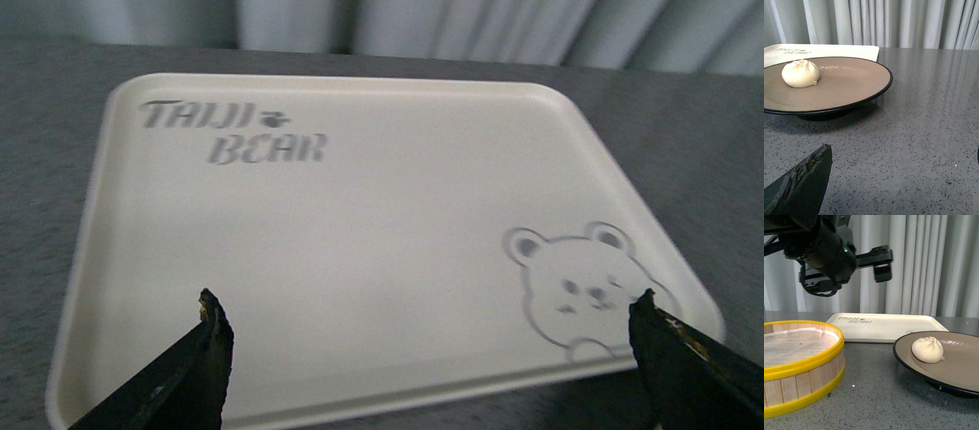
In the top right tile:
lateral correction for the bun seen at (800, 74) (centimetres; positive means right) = -14.4
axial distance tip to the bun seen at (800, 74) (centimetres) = 19.4
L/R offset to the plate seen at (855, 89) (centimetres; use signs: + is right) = -5.9
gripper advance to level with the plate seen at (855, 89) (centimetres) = 19.5
